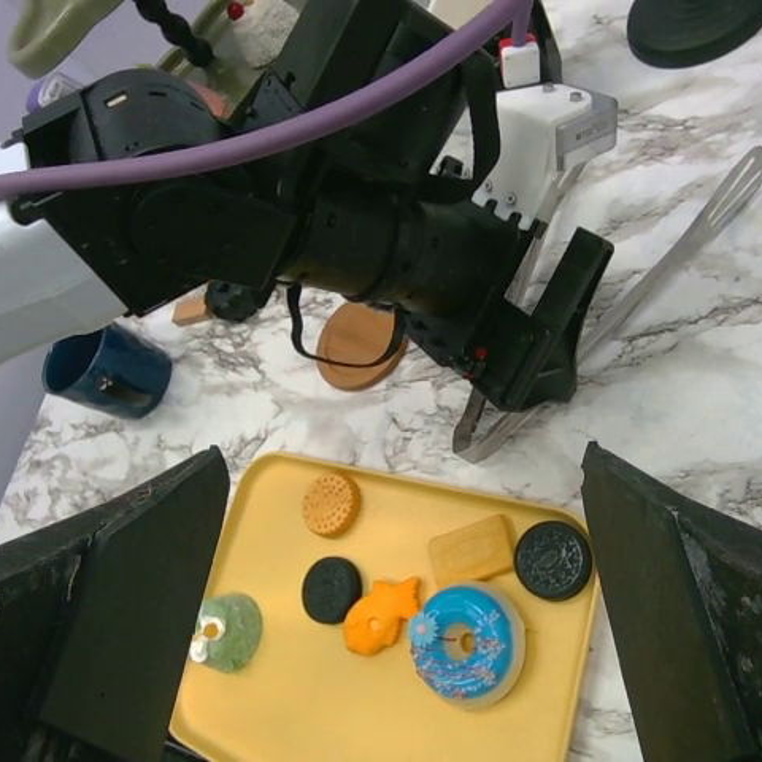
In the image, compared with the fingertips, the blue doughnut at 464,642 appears lower.
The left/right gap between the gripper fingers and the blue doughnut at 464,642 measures 0.028 m right.
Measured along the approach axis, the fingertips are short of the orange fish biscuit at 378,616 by 0.064 m.
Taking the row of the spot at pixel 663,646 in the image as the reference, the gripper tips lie above it.
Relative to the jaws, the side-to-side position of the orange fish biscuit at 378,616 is 0.026 m left.
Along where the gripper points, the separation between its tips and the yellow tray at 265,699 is 0.032 m.
